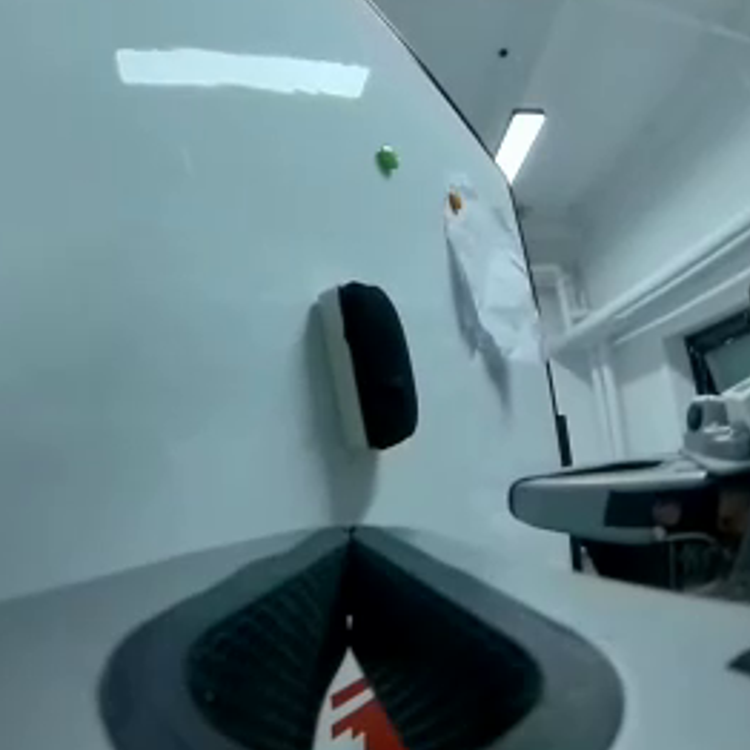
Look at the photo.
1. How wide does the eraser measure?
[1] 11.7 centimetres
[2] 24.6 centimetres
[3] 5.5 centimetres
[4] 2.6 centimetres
[3]
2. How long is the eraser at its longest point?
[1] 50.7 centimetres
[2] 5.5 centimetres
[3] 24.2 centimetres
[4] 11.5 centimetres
[4]
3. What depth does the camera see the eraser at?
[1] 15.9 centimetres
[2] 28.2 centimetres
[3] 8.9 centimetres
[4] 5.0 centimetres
[2]
